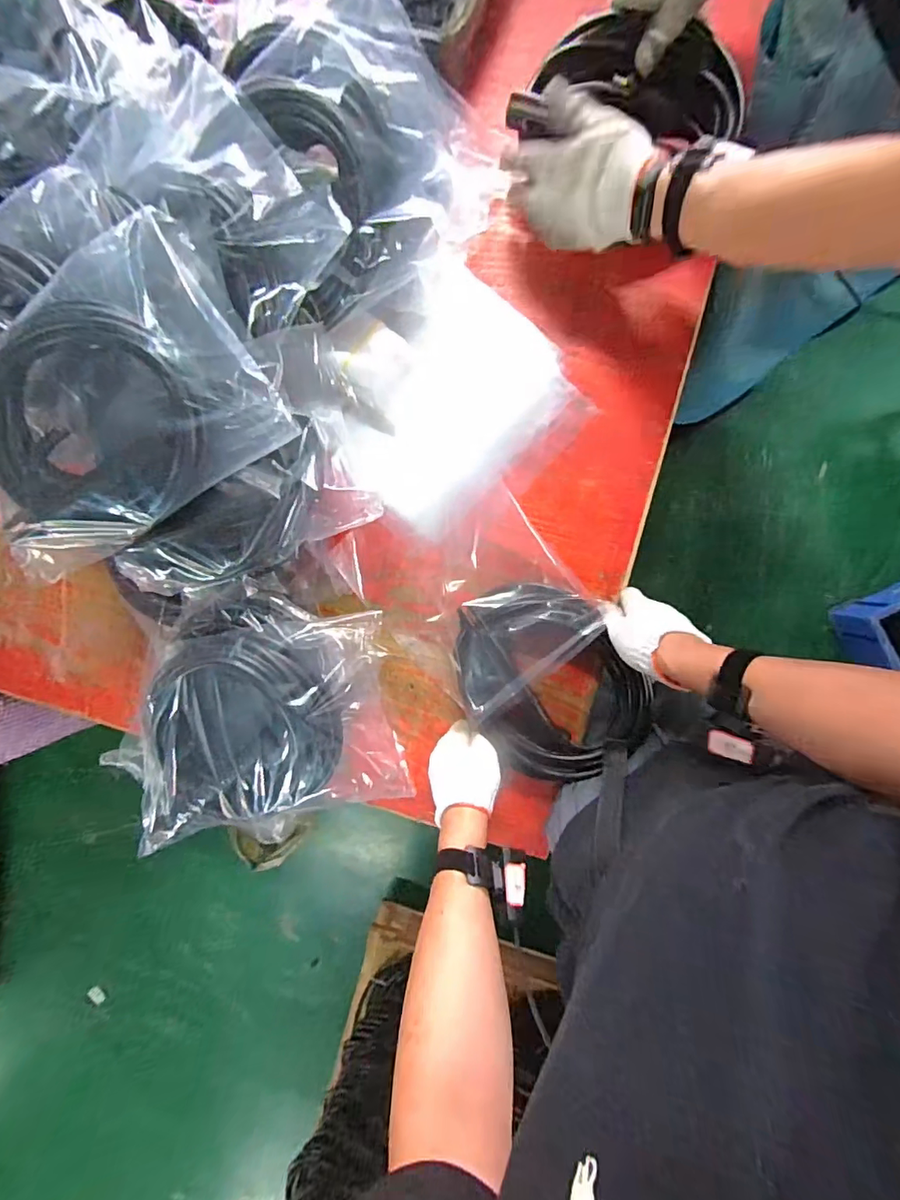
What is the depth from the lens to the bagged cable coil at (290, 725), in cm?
60.1
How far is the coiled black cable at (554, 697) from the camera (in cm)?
62.0
